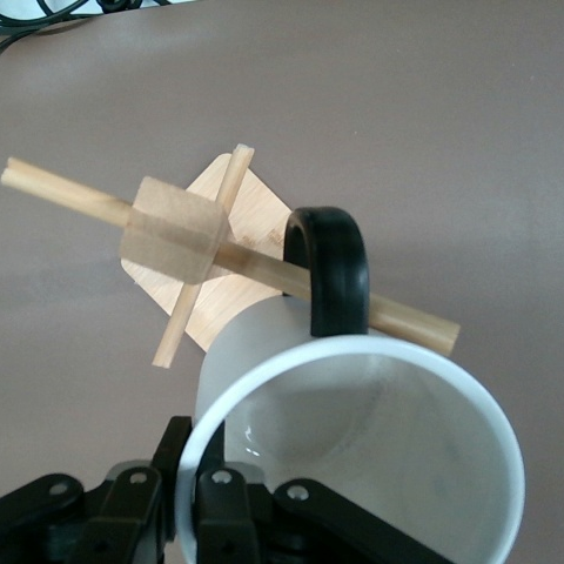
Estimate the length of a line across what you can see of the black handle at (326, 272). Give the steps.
Real span ≈ 3.7 cm
Endpoints: (321, 207), (332, 335)
Span in the image = sqrt((332 - 321)^2 + (335 - 207)^2) = 128 px
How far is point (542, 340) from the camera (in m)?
0.454
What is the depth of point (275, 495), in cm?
11.1
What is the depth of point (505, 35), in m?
0.447
